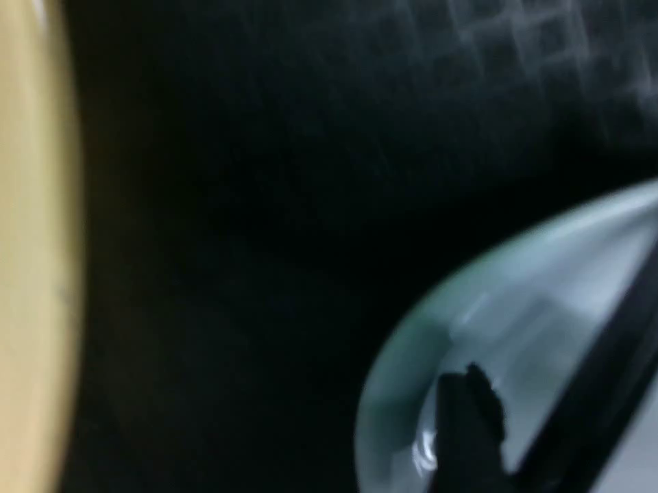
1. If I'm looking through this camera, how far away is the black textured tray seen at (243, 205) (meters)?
0.145 m
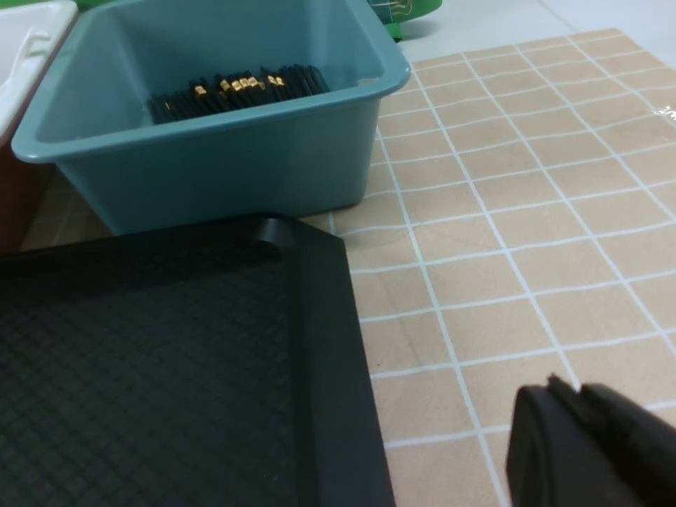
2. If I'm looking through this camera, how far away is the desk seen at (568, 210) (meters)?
0.410 m
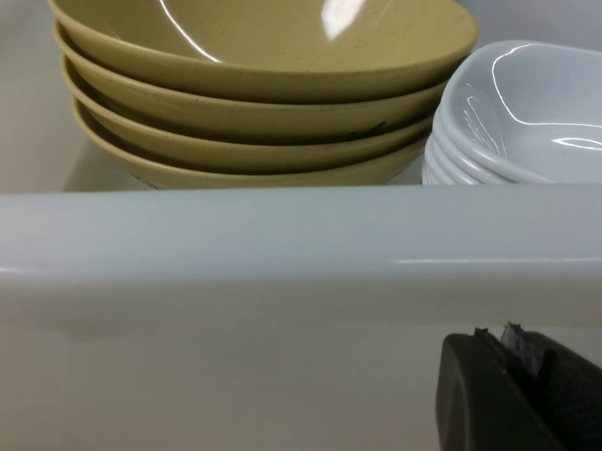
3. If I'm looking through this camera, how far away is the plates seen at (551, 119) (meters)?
0.266 m
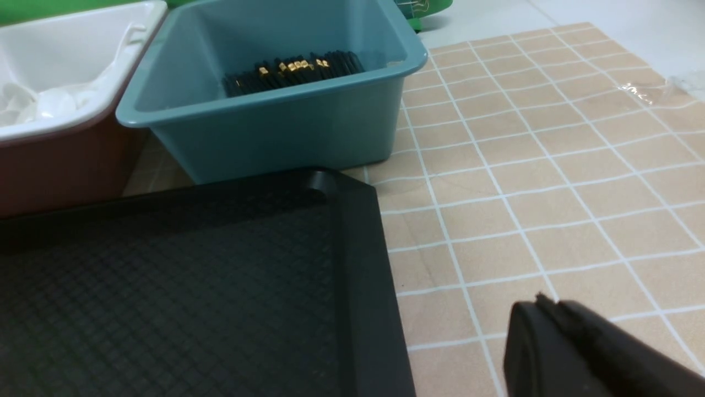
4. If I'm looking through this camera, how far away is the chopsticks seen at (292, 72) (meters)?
0.580 m
